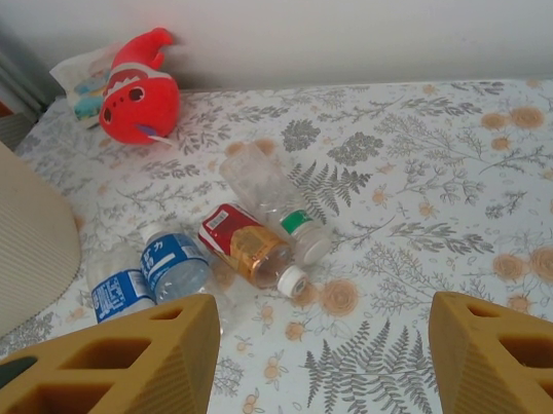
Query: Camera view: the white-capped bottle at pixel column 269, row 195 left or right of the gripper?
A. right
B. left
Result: B.
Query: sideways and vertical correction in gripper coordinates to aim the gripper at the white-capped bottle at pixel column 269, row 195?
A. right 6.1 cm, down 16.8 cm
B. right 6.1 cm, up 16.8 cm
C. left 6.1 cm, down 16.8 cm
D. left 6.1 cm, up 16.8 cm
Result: C.
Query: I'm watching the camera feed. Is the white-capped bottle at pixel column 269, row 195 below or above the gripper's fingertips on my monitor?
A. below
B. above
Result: B.
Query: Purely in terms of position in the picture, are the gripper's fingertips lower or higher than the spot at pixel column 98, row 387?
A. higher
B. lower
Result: A.
